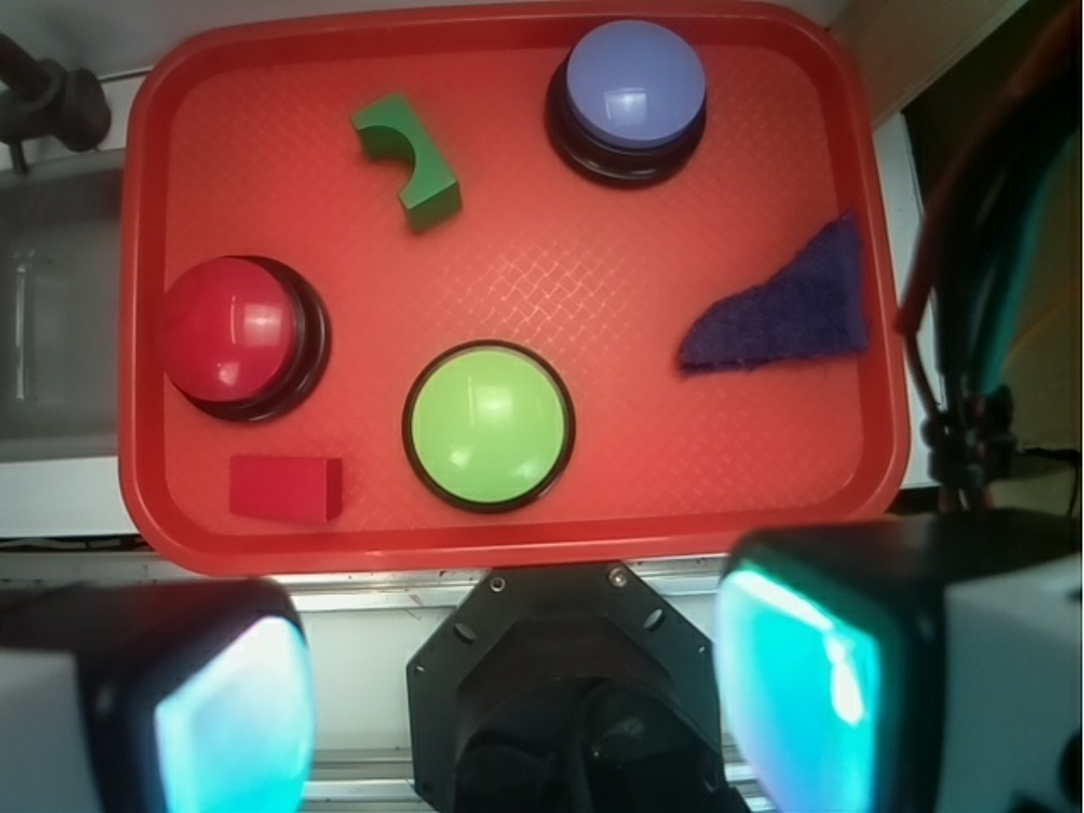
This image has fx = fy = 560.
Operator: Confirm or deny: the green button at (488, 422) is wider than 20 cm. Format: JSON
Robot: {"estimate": false}
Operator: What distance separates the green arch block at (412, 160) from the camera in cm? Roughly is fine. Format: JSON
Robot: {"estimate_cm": 29}
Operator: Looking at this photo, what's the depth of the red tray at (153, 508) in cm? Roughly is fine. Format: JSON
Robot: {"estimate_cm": 29}
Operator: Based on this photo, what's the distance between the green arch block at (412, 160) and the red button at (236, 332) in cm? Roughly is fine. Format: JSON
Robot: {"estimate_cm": 13}
